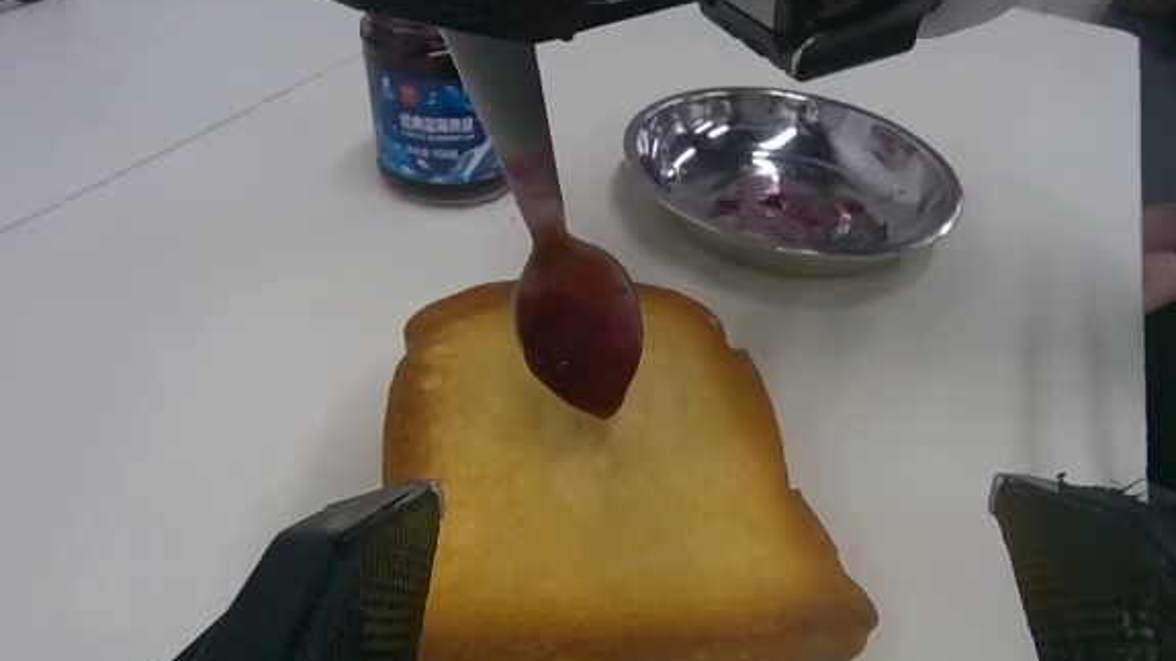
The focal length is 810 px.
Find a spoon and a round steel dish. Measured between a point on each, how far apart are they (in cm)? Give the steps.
Spoon: at (575, 297), depth ≈ 16.6 cm
Round steel dish: at (798, 183), depth ≈ 34.6 cm
Offset across the image ≈ 11.4 cm
Depth offset = 34.6 − 16.6 = 18.0 cm
Total distance = √(offset across the image² + depth offset²) = √(11.4² + 18.0²) = 21.3 cm
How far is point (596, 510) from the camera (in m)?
0.19
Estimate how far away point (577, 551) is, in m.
0.18
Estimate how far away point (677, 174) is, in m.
0.34
